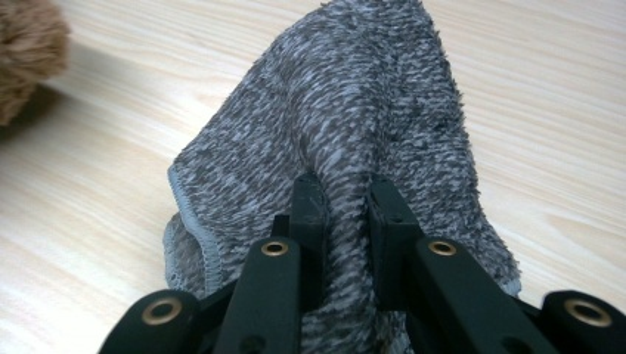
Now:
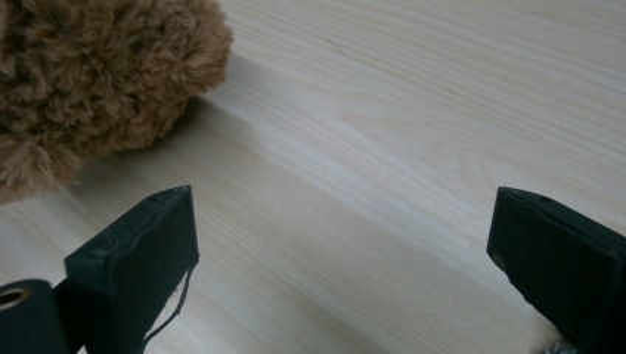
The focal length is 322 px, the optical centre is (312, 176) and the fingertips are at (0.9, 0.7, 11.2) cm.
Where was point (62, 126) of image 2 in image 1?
out of view
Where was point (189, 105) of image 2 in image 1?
[38, 95]
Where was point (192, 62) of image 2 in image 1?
[16, 47]
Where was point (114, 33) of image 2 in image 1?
out of view
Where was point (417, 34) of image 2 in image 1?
[270, 25]
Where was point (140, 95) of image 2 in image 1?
out of view
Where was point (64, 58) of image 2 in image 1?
out of view
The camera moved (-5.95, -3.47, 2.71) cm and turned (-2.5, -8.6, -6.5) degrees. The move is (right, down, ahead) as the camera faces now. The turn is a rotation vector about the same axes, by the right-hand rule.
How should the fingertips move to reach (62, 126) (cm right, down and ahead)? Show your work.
In image 1: out of view, so can't triangulate
Estimated depth ≈ 13.2 cm
Right of the camera ≈ -10.4 cm
Down from the camera ≈ -2.1 cm
From the fingertips = (right, down, depth) − fingertips = (-10.4, -2.1, 13.2) − (0.9, 0.7, 11.2) = (-11.3, -2.8, 2.0) cm
If I closed now, would that point be between the fingertips? no
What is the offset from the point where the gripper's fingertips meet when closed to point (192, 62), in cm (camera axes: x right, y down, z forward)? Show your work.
In image 1: (16, 47)
Lens distortion: small
With the camera's turn undone = (16, 47) rotated by (2.5, 8.6, 6.5) degrees = (105, 18)
Disparity in x = 105 − 192 = -87 px
Pixels from centre = 105 − 312 = -207 px
Depth = (focal length × move right − pixels from centre × move ahead) ÷ disparity = (322 × (-5.95) − (-207) × 2.71) ÷ (-87) = (-1915.9 − (-560.97)) ÷ (-87) = -1354.93 ÷ (-87) = 15.6 cm
Right of the camera = (x − centre x) × depth ÷ focal length = (192 − 312) × 15.6 ÷ 322 = -5.8 cm
Down from the camera = (y − centre y) × depth ÷ focal length = (62 − 176) × 15.6 ÷ 322 = -5.5 cm
From the fingertips = (right, down, depth) − fingertips = (-5.8, -5.5, 15.6) − (0.9, 0.7, 11.2) = (-6.7, -6.2, 4.4) cm
If I closed now, would that point be between the fingertips? no
